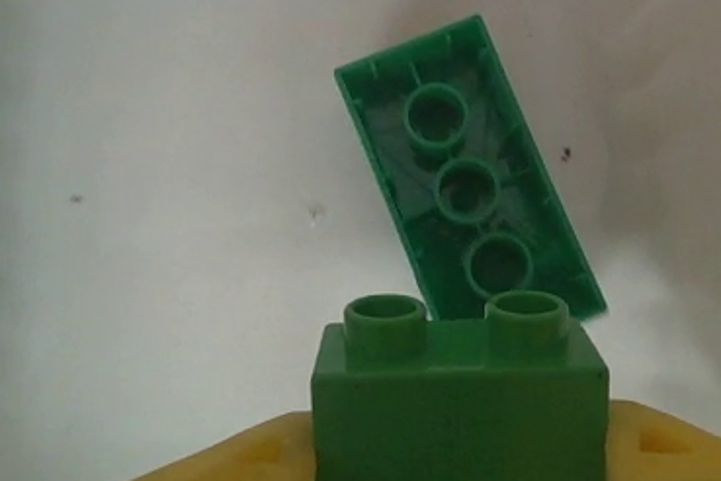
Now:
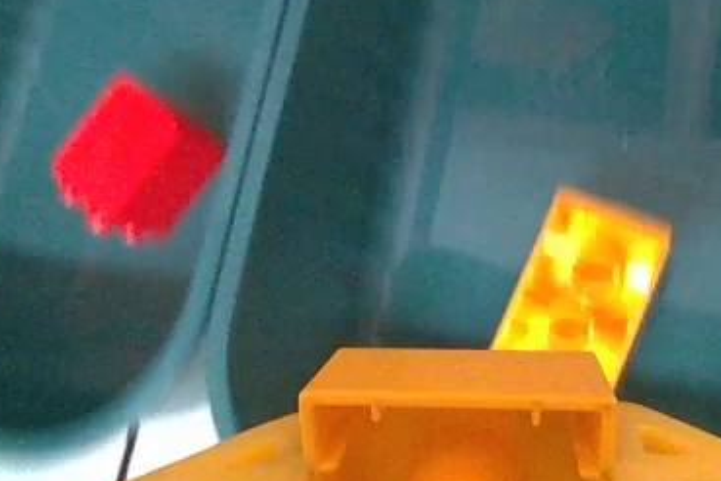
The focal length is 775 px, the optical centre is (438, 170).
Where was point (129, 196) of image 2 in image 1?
out of view
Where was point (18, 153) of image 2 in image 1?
out of view
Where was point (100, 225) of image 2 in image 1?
out of view
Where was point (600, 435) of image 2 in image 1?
moved
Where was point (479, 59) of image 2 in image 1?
out of view
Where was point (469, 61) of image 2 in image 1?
out of view
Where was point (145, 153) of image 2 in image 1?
out of view
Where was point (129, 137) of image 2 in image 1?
out of view
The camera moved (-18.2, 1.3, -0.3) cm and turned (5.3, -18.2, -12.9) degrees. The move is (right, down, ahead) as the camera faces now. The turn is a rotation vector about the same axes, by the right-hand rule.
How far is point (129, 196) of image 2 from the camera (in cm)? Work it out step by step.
Same point in image 1: out of view, so can't triangulate
Depth ≈ 23.9 cm
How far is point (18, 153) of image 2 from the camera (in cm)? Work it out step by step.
Same point in image 1: out of view, so can't triangulate
Depth ≈ 29.7 cm
